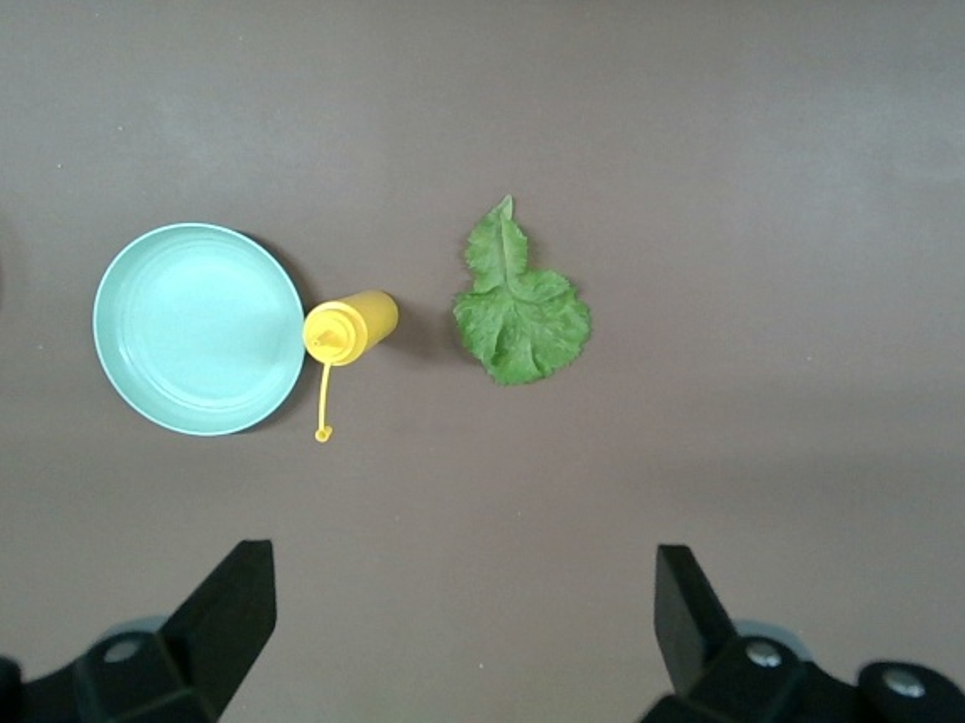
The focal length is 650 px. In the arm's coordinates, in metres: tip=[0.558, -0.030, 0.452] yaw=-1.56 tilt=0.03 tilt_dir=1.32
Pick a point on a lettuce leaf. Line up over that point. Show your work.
Lettuce leaf: at (521, 312)
Where the gripper would land: (511, 336)
Error right in the picture ≈ 0.008 m
Error up in the picture ≈ 0.022 m
Picture right, in the arm's axes = (cos(yaw), sin(yaw)) = (cos(-1.56), sin(-1.56)) = (0.011, -1.000)
Picture up, in the arm's axes = (-sin(yaw), cos(yaw)) = (1.000, 0.011)
Move = error right × picture right + error up × picture up = 0.008 × (0.011, -1.000) + 0.022 × (1.000, 0.011) = (0.022, -0.008) m
New position = tip + move = (0.558, -0.030) + (0.022, -0.008) = (0.580, -0.038) m
Length of the move = √(0.022² + (-0.008)²) = 0.023 m
Lined up before the move (within 0.02 m)? 0.023 ≥ 0.02, so no
